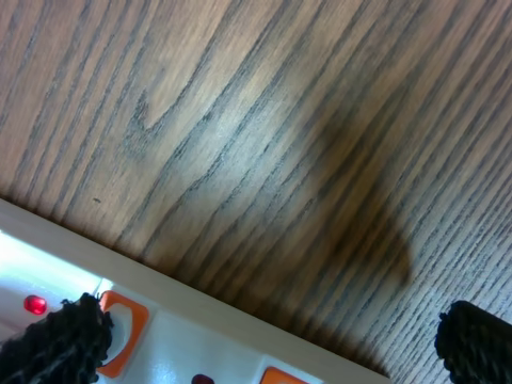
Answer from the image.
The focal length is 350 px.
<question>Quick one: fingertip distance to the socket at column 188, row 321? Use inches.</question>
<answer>~1.1 inches</answer>
